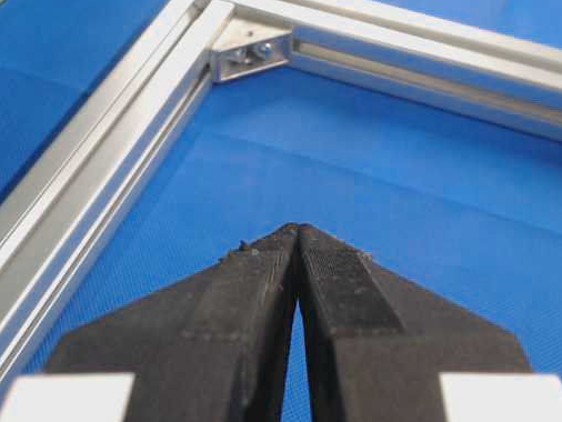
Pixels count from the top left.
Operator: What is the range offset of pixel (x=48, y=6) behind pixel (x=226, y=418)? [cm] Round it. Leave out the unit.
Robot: 29
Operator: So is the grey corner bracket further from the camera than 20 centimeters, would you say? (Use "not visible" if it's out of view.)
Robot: Yes.
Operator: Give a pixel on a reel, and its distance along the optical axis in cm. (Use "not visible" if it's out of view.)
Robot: not visible
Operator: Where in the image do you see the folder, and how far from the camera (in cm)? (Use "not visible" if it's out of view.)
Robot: not visible
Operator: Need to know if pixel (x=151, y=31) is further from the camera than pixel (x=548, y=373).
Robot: Yes.
